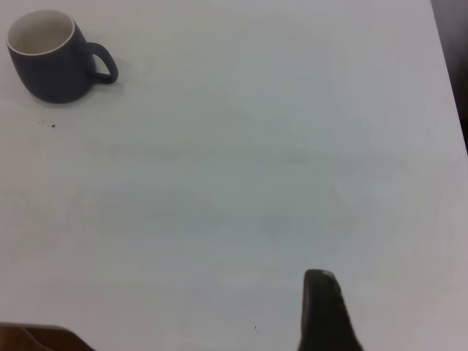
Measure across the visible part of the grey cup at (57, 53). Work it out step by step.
Real size: about 9.5 cm
Endpoints: (17, 73), (86, 40)
Size in the image = sqrt((86 - 17)^2 + (73 - 40)^2) = 76 px
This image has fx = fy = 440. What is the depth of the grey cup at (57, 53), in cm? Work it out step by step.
Depth = focal length * real size / size in the image = 440 * 9.5 / 76 = 55.0 cm
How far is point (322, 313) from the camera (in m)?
0.099
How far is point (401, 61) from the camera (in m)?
0.619
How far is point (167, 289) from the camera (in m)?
0.473
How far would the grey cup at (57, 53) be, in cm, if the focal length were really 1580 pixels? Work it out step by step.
Depth = focal length * real size / size in the image = 1580 * 9.5 / 76 = 197.5 cm
